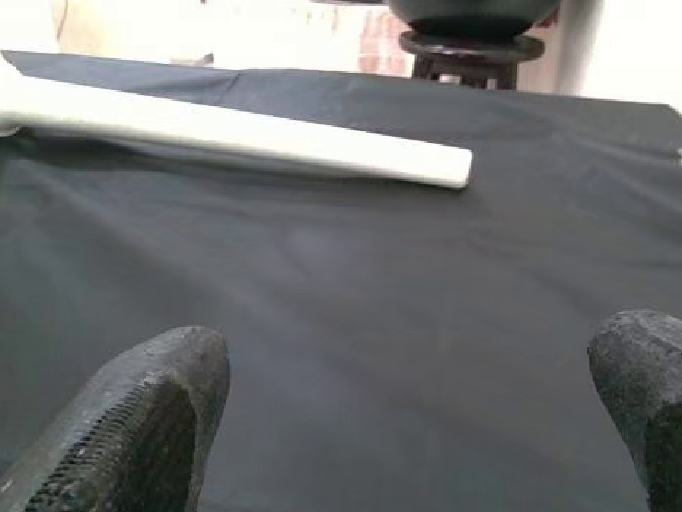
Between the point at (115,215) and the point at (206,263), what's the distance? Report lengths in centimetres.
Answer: Approximately 9.7 centimetres
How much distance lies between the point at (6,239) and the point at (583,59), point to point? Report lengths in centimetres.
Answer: Approximately 94.4 centimetres
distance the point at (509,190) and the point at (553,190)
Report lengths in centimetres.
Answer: Approximately 4.1 centimetres
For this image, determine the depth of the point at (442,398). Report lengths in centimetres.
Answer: Approximately 28.3 centimetres
